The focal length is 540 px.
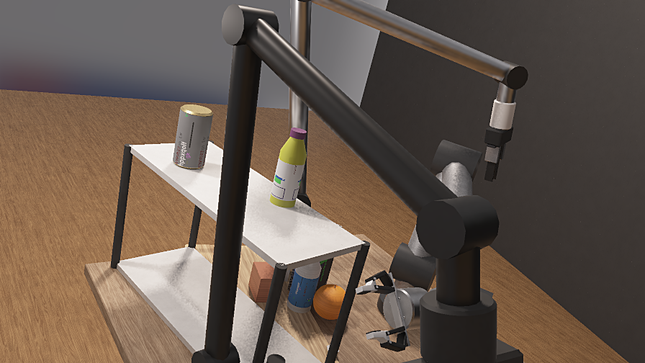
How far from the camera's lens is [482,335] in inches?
18.91

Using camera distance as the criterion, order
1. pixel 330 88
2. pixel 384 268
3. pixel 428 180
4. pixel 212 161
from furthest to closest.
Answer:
1. pixel 384 268
2. pixel 212 161
3. pixel 330 88
4. pixel 428 180

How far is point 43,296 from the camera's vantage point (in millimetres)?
2375

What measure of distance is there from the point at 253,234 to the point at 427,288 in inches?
21.43

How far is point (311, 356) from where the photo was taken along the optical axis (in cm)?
111.4

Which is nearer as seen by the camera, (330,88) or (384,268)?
(330,88)

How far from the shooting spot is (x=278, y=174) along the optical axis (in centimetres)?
103.6

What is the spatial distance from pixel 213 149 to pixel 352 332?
20.98 inches

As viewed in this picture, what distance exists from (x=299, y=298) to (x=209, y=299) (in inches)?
18.14

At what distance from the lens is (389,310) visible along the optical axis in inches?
38.47

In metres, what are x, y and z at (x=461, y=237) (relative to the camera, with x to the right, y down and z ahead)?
(0.119, 0.048, 0.466)

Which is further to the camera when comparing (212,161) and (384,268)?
(384,268)

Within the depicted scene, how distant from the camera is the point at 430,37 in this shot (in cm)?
130.7

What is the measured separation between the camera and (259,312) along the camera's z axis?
1.214 metres

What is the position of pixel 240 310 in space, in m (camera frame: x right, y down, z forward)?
(-0.181, 0.287, 1.202)

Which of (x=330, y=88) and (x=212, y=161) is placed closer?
(x=330, y=88)

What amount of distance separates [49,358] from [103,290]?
3.716ft

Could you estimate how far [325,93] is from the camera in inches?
23.79

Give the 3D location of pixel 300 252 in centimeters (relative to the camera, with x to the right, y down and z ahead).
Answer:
(-3.7, 11.8, 90.1)

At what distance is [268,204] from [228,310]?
28.0 centimetres

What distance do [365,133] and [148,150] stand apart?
73.4 cm

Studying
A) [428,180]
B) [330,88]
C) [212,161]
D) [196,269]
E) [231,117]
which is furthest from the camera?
[196,269]

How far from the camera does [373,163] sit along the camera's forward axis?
549mm
